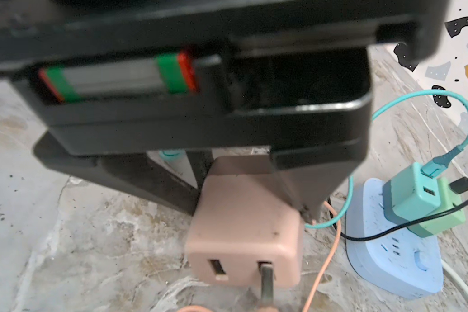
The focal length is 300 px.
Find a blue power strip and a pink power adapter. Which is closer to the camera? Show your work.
Blue power strip: pixel (396, 262), depth: about 27.4 cm
Pink power adapter: pixel (245, 224), depth: about 10.6 cm
Depths: 10.6 < 27.4
Answer: pink power adapter
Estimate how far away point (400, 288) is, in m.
0.277
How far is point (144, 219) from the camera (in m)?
0.221
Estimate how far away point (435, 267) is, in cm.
29.5
